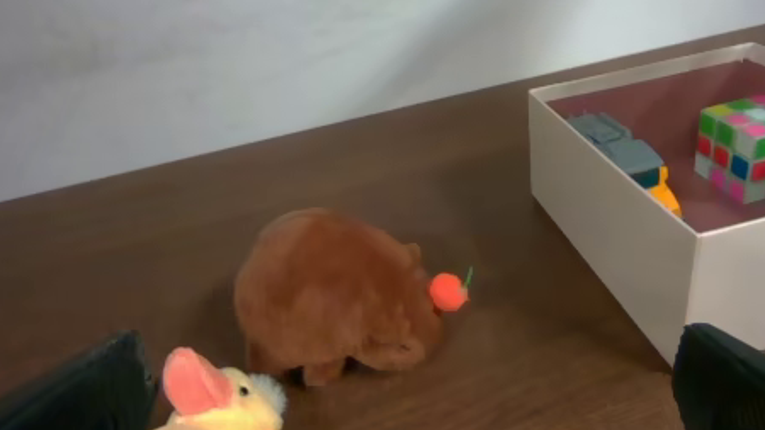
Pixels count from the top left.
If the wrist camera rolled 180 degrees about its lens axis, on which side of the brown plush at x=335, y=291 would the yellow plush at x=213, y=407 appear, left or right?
right
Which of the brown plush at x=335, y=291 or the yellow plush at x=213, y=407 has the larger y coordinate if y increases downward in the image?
the yellow plush
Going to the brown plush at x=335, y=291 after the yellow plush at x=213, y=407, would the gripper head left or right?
right
